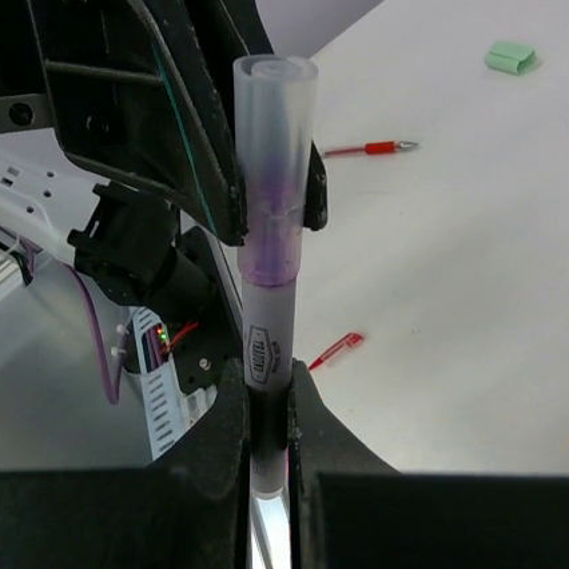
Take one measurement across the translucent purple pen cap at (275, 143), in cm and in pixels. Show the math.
Actual span ≈ 4.1 cm
Edges: (275, 56), (275, 285)
Apparent span = 285 − 56 = 229 px
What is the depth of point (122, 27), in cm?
11.9
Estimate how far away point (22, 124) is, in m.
0.144
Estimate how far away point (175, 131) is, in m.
0.106
